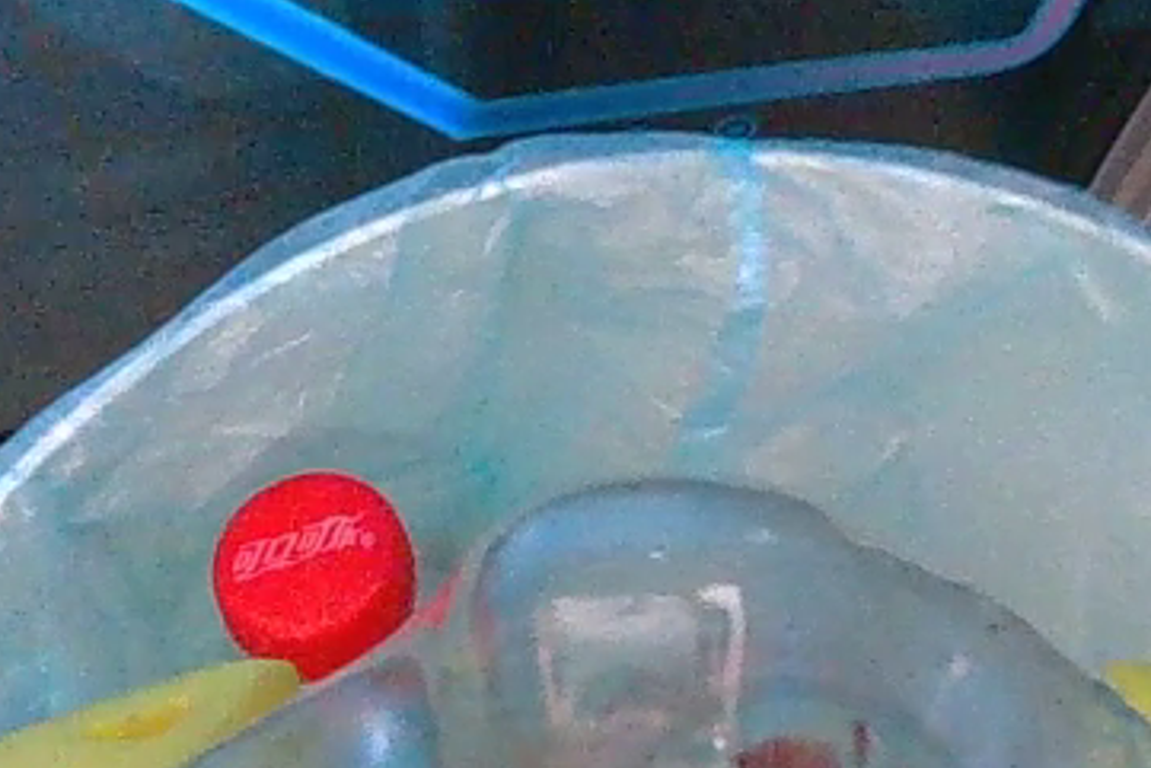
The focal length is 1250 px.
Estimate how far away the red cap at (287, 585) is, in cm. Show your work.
True size ≈ 2.9 cm
Edges: (225, 617), (402, 529)
Size in the image = √((402 - 225)² + (617 - 529)²) = 198 px
Distance from the camera = focal length × true size / size in the image = 1250 × 2.9 / 198 = 18.3 cm
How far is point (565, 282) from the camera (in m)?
0.215
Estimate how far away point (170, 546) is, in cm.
18.9
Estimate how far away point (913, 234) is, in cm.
21.3
